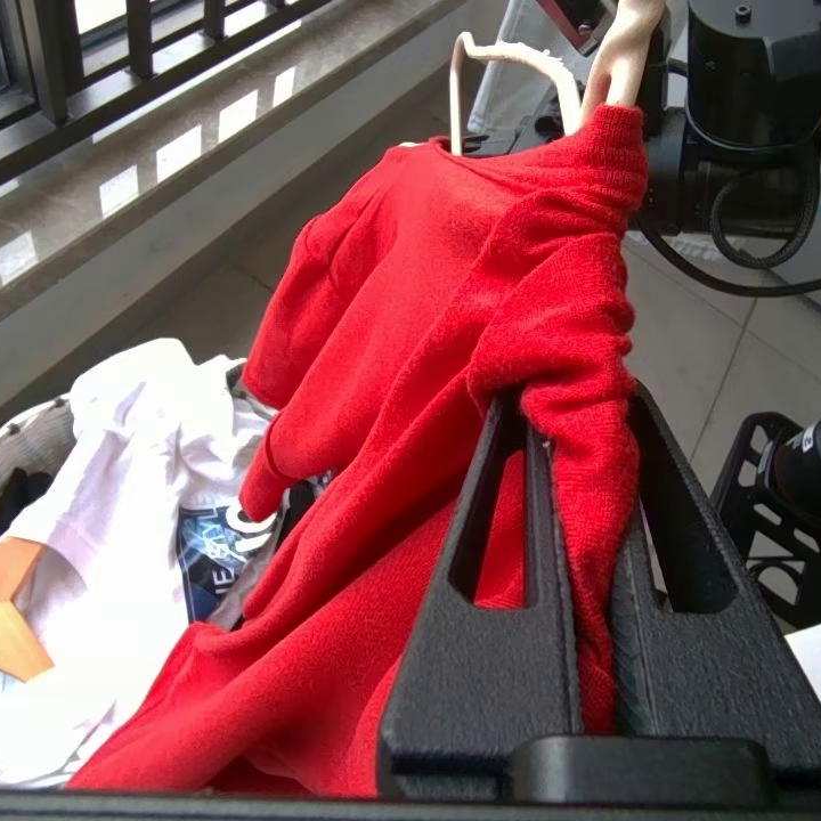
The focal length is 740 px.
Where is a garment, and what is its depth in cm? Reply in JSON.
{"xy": [165, 431], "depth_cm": 65.9}
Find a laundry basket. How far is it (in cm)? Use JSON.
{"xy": [33, 442], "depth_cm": 65.4}
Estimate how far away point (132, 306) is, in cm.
103.2
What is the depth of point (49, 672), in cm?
56.0
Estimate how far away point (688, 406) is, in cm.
141.8
